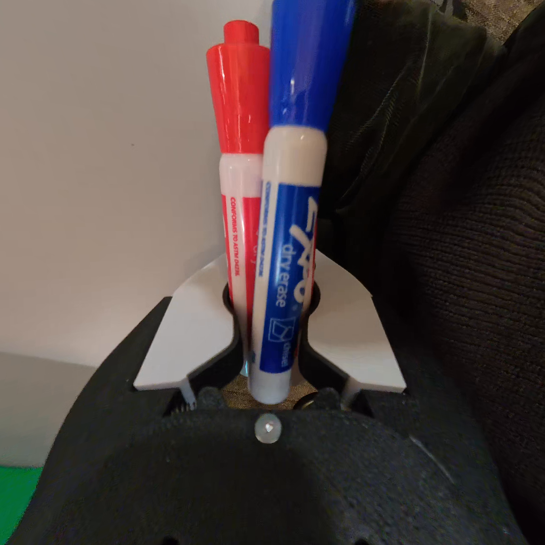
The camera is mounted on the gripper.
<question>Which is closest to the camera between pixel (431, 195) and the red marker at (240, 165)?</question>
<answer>red marker at (240, 165)</answer>
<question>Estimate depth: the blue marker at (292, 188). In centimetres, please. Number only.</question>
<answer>5.9</answer>
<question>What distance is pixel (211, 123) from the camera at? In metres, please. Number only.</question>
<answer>0.132</answer>
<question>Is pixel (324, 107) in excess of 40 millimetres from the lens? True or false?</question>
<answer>True</answer>
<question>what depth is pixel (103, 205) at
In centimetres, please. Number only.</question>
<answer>13.2</answer>
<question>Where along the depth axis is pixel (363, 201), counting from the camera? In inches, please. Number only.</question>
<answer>8.9</answer>
